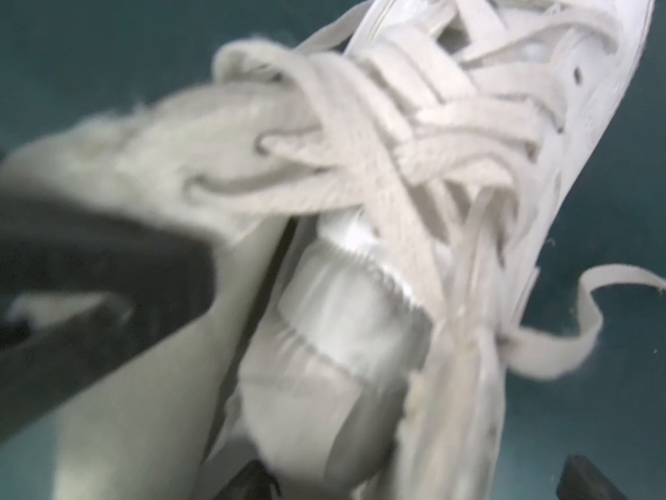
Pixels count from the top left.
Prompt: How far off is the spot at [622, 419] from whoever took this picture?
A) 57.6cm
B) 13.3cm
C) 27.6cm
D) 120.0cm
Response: B

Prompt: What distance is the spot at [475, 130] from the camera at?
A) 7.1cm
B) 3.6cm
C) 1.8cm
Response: A

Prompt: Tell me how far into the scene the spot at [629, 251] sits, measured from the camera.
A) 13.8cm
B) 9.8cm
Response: A

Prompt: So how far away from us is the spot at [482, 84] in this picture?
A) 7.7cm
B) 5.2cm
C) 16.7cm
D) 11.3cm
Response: A

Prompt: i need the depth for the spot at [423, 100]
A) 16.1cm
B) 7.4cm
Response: B

